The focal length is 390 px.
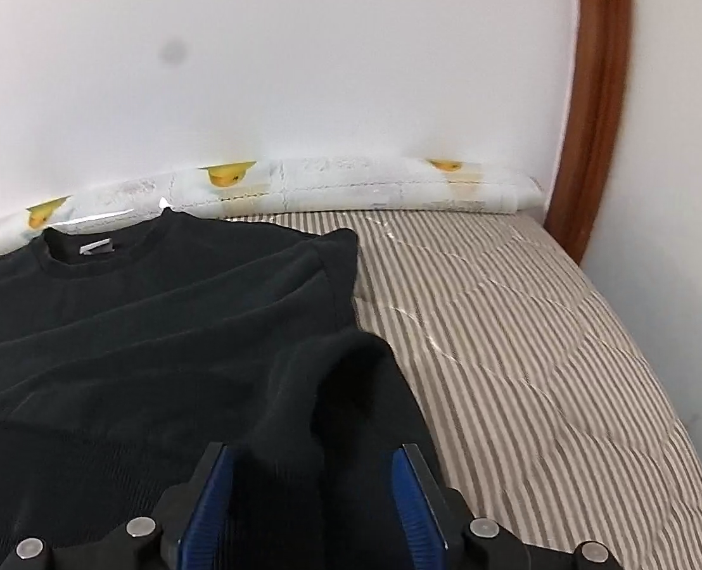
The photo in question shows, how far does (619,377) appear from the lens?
24.5 centimetres

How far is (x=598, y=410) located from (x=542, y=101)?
0.408 metres

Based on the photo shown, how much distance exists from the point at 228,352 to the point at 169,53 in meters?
0.369

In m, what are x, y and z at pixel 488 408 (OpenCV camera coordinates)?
(0.085, 0.072, 0.220)

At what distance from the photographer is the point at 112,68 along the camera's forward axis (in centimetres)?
35.0

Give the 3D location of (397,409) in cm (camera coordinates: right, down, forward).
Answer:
(2.5, 6.4, 19.7)

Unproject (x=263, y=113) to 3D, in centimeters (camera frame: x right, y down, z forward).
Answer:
(-9.4, -20.3, 41.4)

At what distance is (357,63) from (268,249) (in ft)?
0.848

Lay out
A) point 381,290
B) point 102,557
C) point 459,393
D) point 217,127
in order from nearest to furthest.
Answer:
point 102,557, point 459,393, point 381,290, point 217,127

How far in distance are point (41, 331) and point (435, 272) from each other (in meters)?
0.336

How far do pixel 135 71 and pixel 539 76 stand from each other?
498 mm

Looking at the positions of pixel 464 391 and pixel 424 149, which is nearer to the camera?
pixel 464 391

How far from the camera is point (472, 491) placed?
17.3cm

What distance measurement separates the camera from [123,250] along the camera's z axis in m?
0.324

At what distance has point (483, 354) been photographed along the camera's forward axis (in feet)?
0.849

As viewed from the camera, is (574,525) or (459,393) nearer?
(574,525)

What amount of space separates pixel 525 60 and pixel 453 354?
41.5 centimetres

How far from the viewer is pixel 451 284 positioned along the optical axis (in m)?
0.326

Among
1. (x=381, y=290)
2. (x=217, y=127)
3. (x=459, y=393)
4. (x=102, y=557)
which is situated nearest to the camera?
(x=102, y=557)

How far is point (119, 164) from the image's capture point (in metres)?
0.407

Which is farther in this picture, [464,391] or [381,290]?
[381,290]

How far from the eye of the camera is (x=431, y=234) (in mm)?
397

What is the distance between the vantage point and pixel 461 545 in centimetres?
6.6
